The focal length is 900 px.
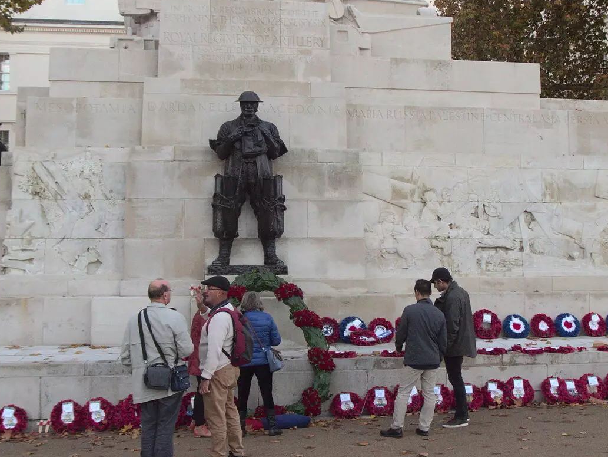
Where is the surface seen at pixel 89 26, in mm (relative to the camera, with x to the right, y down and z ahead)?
(-10463, -9870, 44213)

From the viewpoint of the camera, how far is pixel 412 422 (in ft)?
32.8

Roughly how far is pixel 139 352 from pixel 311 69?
7.71 m

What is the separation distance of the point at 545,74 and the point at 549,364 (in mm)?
15440

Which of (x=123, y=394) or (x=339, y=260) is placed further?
(x=339, y=260)

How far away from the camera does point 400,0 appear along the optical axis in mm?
16119

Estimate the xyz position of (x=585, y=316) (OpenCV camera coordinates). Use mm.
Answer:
(4266, 1335, 13389)

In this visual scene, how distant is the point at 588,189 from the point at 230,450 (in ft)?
29.2

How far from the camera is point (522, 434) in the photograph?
29.9 feet

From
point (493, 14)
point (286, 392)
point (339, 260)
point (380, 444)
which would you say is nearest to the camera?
point (380, 444)

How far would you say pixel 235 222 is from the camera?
12.9 meters

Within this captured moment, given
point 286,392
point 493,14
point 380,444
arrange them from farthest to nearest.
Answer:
1. point 493,14
2. point 286,392
3. point 380,444

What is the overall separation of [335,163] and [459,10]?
13430 millimetres

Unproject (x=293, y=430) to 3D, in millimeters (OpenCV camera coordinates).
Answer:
(-101, 2159, 9745)

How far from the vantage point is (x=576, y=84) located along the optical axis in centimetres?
2505

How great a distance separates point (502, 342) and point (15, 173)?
748 cm

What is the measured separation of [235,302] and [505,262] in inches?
212

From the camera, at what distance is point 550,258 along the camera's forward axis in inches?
562

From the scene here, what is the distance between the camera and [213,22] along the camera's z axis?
556 inches

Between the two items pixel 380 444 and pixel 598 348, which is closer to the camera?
pixel 380 444

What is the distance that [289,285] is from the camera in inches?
442

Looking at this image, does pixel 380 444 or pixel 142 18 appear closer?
pixel 380 444

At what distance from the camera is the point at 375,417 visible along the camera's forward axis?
34.2 feet
